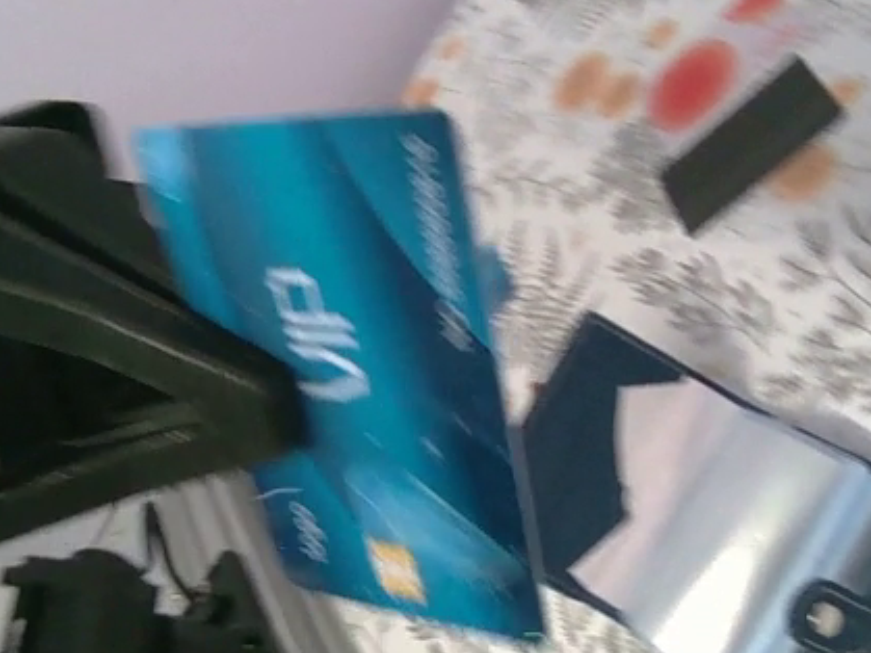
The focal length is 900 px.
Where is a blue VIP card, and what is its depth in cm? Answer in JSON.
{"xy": [312, 213], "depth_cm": 11.8}
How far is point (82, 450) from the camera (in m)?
0.156
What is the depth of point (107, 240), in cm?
15.0
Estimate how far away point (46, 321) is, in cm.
13.7
